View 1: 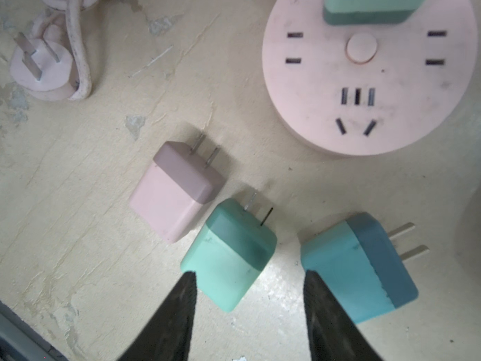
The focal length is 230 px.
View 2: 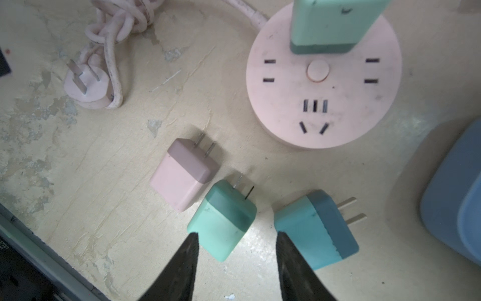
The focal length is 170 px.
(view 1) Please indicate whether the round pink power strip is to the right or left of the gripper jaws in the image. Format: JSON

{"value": "right"}

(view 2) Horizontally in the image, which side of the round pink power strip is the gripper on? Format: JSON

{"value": "left"}

